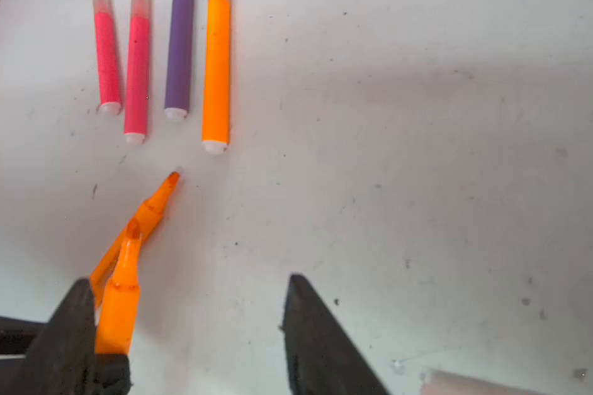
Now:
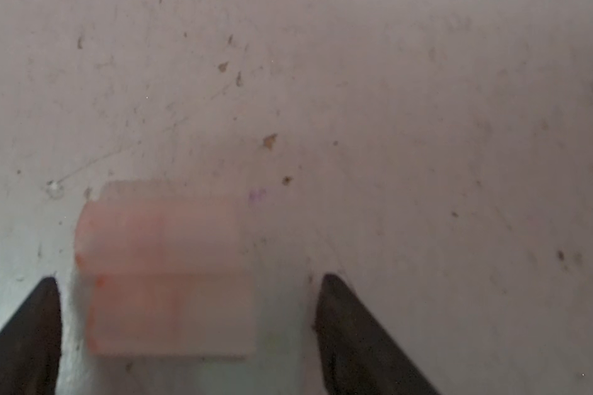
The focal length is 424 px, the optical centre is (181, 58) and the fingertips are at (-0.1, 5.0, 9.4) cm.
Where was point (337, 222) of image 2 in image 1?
out of view
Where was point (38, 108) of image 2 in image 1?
[381, 304]
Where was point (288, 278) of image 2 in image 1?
out of view
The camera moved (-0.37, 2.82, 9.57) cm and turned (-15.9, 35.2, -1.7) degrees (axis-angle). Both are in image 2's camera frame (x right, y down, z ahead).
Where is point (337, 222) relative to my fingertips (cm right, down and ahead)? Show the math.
Same point in image 1: out of view, so can't triangulate
Estimated depth ≈ 10.0 cm
Right of the camera ≈ 3.7 cm
Down from the camera ≈ 3.6 cm
From the fingertips = (right, down, depth) - fingertips = (3.7, 3.6, 10.0) - (-0.1, 5.0, 9.4) = (3.8, -1.4, 0.6) cm
If I closed now, would that point be between the fingertips? maybe
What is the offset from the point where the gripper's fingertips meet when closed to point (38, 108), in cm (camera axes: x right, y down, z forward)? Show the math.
Same point in image 1: (381, 304)
Lens distortion: small
With the camera's turn undone = (381, 304) rotated by (15.9, -35.2, 1.7) degrees = (95, 153)
Parallax in x = 95 - 38 = 57 px
Pixels from centre = 95 - 181 = -86 px
Depth = (focal length × move right - pixels from centre × move ahead) / parallax = (424 × (-0.37) - (-86) × 9.57) / 57 = (-156.88 - (-823.02)) / 57 = 666.14 / 57 = 11.7 cm
Right of the camera = (x - centre x) × depth / focal length = (38 - 181) × 11.7 / 424 = -3.9 cm
Down from the camera = (y - centre y) × depth / focal length = (108 - 58) × 11.7 / 424 = 1.4 cm
From the fingertips = (right, down, depth) - fingertips = (-3.9, 1.4, 11.7) - (-0.1, 5.0, 9.4) = (-3.8, -3.6, 2.3) cm
If I closed now, would that point be between the fingertips? no
